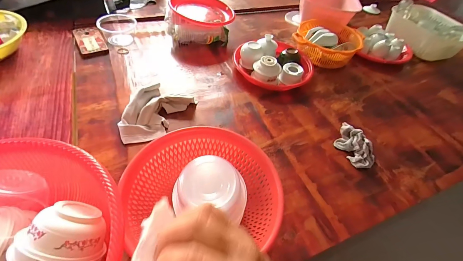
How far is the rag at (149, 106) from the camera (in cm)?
56.9
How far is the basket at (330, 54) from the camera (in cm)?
82.5
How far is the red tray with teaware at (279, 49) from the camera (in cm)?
73.1
